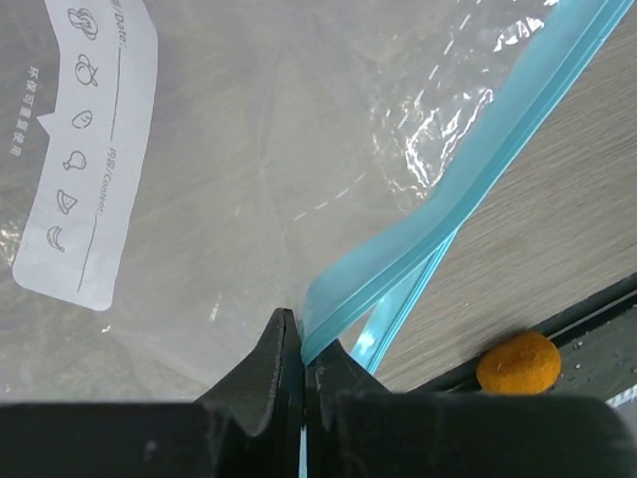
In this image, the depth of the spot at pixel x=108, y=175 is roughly 9.5 in.
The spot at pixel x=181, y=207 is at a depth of 10.2 in.
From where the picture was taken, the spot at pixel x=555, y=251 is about 14.5 in away.
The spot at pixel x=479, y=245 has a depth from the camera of 13.4 in.
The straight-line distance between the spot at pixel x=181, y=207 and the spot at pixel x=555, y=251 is 11.0 in.
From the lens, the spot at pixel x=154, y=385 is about 11.8 in away.
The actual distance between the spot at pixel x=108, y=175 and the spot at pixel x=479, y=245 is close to 9.6 in.
